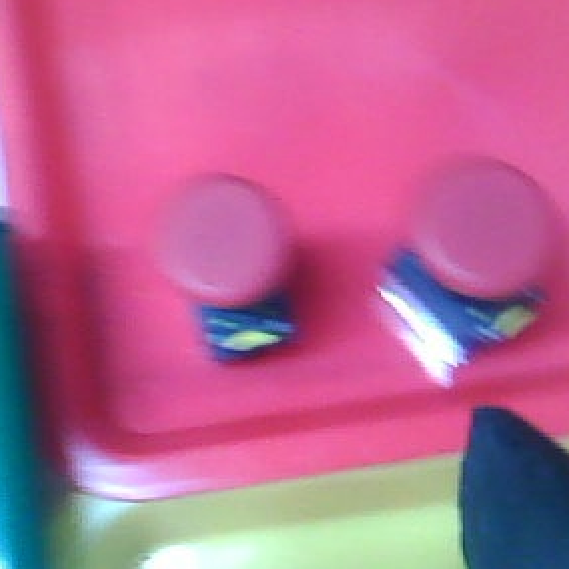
To fit around the red button seen at 225,251, the fingers should spread 1.5 inches.
From the lens, the red button seen at 225,251 is about 10.6 inches away.
The yellow tray seen at 341,565 has a depth from the camera of 12.4 inches.
